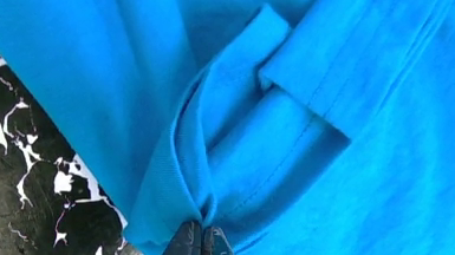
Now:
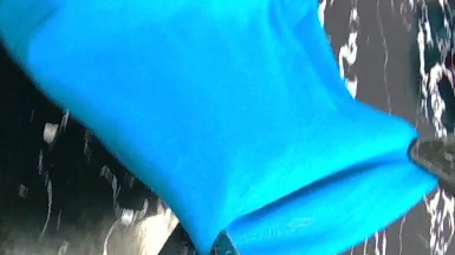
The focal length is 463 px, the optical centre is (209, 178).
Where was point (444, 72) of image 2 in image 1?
out of view
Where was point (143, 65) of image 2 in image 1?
out of view
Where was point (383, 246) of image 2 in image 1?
out of view
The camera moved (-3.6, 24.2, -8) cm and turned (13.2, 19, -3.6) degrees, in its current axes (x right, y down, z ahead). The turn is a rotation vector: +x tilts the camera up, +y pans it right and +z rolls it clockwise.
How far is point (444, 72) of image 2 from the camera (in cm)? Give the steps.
Match in image 1: out of view, so can't triangulate
Estimated depth ≈ 44.2 cm
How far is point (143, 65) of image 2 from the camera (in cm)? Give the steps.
Match in image 1: out of view, so can't triangulate
Estimated depth ≈ 17.4 cm
